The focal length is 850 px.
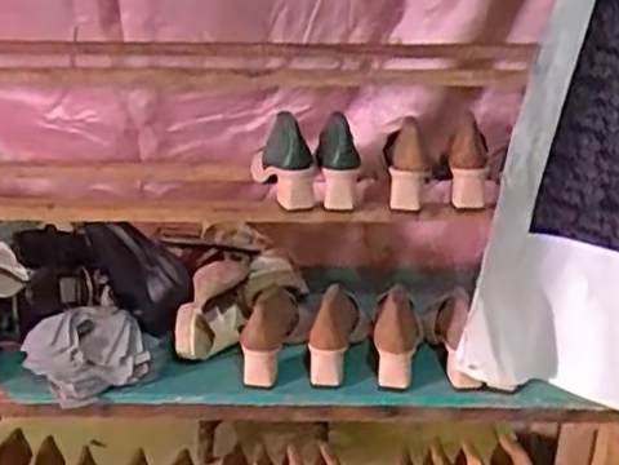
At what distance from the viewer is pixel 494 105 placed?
149.1 cm

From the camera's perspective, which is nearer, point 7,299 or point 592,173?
point 592,173

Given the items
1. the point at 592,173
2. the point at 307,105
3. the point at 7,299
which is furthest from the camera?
the point at 307,105

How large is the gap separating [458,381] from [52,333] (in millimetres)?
630

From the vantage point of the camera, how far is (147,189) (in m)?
1.511

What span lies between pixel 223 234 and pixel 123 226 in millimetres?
169

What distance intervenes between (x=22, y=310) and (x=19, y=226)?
0.483ft

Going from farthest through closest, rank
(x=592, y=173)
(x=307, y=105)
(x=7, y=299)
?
(x=307, y=105), (x=7, y=299), (x=592, y=173)

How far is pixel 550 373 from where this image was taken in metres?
1.315

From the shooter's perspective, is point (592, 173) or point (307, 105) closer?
point (592, 173)

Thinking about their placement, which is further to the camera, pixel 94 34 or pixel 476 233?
pixel 476 233

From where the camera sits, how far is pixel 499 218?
1257mm

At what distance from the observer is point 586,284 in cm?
129.2

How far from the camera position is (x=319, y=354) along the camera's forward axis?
1.283m

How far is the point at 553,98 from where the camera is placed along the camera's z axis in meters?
1.221

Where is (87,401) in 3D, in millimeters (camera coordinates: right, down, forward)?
(-330, 250, 1246)

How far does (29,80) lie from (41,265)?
1.004ft

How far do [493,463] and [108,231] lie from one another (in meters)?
0.915

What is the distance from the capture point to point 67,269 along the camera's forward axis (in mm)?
1403

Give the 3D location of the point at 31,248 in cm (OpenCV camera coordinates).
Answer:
(-47.0, 2.7, 141.8)

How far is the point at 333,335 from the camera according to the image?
1.369 m

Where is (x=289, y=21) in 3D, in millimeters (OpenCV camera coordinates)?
(-38, -396, 1590)

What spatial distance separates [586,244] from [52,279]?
2.837 feet
